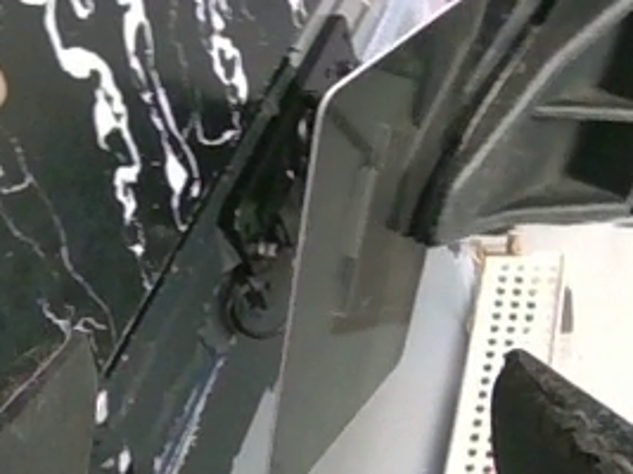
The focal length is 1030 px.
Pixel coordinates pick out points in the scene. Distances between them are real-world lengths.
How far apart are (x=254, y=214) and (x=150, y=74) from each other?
0.379 feet

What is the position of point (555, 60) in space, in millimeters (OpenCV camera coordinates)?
(45, -33, 191)

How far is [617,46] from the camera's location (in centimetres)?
22.8

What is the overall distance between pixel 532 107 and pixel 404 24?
1.964 ft

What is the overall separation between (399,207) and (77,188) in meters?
0.240

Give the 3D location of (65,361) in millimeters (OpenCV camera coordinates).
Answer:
(-31, 15, 127)

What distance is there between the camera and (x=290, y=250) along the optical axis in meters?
0.568

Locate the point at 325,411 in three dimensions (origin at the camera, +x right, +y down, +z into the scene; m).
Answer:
(0.002, 0.031, 0.183)

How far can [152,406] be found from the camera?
1.490 ft

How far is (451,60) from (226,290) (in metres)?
0.340

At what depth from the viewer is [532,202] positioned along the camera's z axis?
212 mm

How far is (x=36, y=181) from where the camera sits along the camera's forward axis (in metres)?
0.372

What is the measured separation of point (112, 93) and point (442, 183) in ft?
0.860

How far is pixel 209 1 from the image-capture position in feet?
1.614

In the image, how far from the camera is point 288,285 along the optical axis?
56.9cm

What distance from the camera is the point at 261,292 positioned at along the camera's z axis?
53.9cm

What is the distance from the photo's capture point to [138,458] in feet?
1.455
